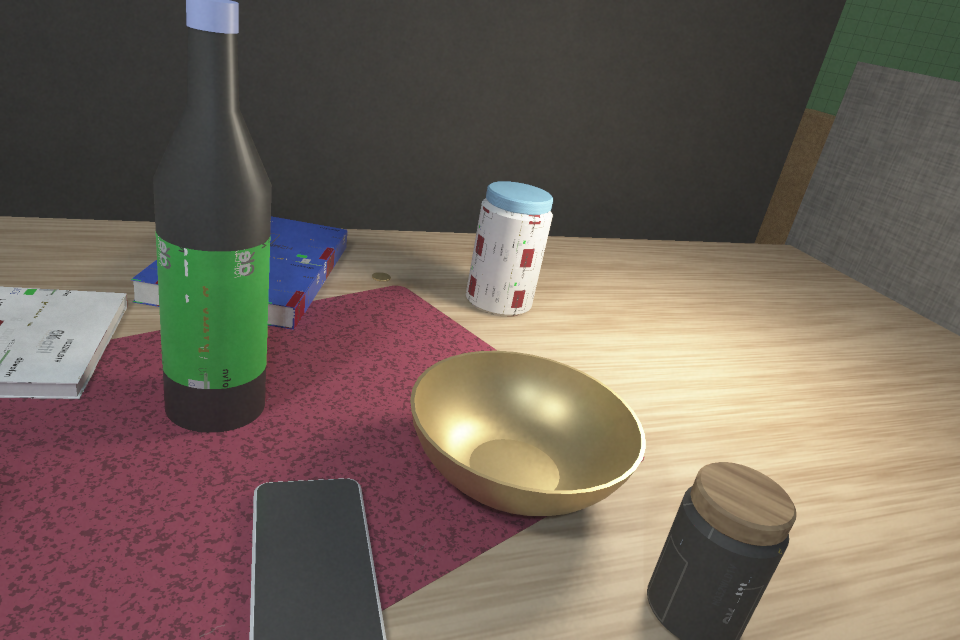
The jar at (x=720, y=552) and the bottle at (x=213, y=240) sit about 14 inches from each other.
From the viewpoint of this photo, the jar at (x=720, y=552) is 15 inches away.
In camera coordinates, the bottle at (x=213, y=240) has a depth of 17 inches.
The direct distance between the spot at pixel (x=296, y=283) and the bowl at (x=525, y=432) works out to 12 inches.
